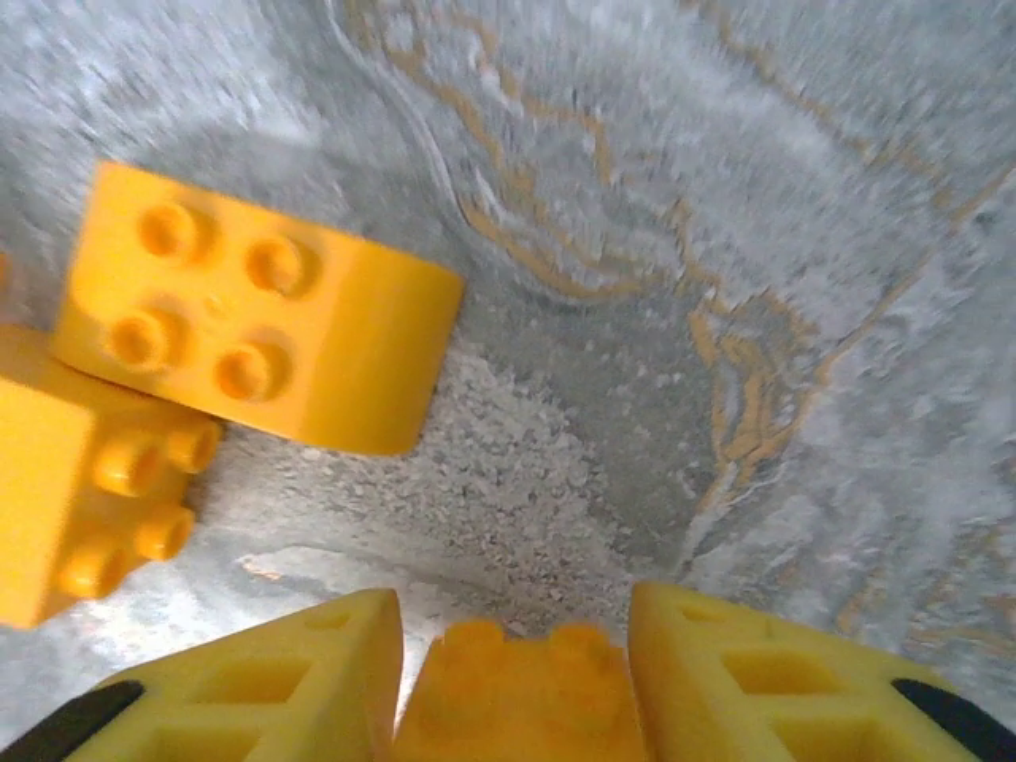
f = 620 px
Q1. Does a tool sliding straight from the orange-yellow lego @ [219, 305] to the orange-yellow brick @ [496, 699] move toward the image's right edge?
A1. yes

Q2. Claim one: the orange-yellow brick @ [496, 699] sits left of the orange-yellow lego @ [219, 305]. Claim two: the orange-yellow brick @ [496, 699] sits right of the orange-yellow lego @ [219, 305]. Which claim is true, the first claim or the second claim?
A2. the second claim

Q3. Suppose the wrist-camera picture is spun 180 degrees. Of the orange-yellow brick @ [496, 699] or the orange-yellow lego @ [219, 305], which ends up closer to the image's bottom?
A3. the orange-yellow lego

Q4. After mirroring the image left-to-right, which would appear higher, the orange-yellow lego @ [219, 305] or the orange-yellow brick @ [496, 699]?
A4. the orange-yellow lego

